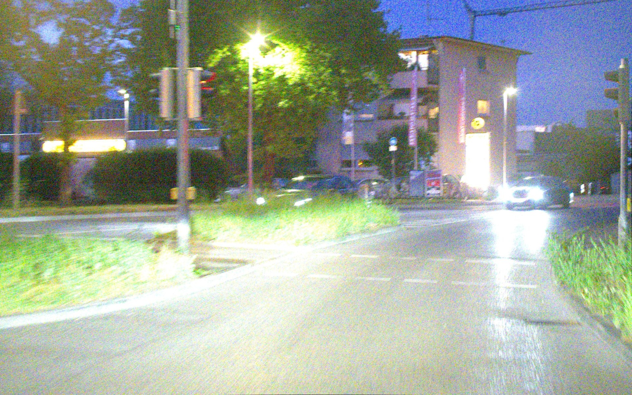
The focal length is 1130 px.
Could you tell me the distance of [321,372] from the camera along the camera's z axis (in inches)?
334

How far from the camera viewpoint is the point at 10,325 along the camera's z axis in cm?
1020

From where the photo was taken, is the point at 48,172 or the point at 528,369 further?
the point at 48,172

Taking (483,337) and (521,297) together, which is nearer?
(483,337)

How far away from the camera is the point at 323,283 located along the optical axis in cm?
1474

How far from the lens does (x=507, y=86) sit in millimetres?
76572

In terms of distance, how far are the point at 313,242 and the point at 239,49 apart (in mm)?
20910

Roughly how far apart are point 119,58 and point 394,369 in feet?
90.8

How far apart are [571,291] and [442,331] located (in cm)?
420

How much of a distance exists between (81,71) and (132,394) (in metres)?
27.8

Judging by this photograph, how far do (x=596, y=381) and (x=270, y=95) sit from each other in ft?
113

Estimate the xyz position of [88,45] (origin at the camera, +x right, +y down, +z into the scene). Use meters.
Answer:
(-6.58, -4.28, 32.87)

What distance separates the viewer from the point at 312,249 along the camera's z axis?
2055 cm

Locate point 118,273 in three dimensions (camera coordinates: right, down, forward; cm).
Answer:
(-216, 87, 1242)

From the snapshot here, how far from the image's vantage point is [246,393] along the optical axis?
7574 mm

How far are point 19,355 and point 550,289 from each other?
27.0 feet

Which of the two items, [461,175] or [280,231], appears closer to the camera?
[280,231]

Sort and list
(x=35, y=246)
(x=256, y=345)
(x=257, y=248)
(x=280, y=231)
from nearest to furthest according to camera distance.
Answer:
(x=256, y=345)
(x=35, y=246)
(x=257, y=248)
(x=280, y=231)

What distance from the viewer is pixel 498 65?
75.6 m

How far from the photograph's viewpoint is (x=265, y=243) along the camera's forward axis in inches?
810

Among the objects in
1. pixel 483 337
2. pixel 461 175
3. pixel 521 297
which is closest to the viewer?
pixel 483 337

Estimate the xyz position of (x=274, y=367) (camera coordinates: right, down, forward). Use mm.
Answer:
(-301, 1328, 8646)

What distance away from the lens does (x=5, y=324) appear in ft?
33.3
